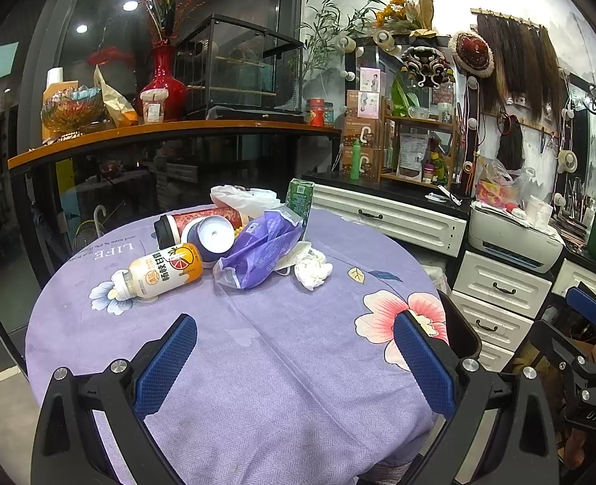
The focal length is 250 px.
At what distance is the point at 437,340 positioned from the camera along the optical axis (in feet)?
0.266

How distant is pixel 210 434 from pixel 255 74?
170.6 cm

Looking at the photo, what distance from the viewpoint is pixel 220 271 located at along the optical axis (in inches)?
12.82

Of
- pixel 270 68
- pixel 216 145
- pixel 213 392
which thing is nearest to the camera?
pixel 213 392

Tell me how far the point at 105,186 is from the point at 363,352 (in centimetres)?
181.8

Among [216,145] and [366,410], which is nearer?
[366,410]

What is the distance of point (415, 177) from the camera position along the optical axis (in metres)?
1.009

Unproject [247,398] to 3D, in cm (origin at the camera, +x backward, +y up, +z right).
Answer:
(-19.3, -14.6, -4.7)

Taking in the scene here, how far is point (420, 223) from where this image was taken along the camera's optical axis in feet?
2.825

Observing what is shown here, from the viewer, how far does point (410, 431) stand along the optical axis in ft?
0.509

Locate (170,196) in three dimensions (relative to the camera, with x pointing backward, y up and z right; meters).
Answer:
(-2.143, 0.450, -1.242)

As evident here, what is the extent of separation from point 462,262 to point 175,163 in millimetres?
2383

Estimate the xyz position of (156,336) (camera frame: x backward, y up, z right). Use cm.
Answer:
(-25.1, -11.6, -17.4)

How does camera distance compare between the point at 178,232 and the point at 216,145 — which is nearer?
the point at 178,232

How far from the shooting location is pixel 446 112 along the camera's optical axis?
0.790 m

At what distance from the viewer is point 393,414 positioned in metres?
0.174

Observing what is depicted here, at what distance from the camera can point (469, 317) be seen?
80.0 cm

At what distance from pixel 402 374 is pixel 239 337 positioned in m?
0.189

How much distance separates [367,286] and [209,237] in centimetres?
26.2

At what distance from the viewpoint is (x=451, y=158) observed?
2.729 feet

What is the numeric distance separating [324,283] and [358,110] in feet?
3.584

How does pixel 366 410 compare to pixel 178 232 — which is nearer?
pixel 366 410

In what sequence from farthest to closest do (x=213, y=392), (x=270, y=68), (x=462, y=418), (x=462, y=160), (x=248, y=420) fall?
(x=270, y=68), (x=462, y=160), (x=213, y=392), (x=248, y=420), (x=462, y=418)
